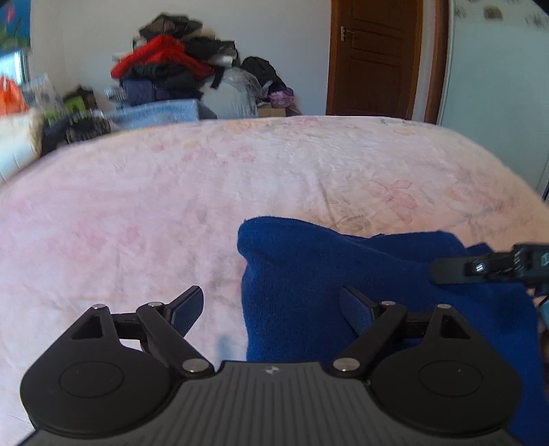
Find a blue garment. Give the pixel, then the depth in m.
=> (360, 281), 0.147 m
How far is the pink bedspread located at (206, 192) from where the picture was taken?
=> Looks like 0.316 m.
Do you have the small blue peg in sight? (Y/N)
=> N
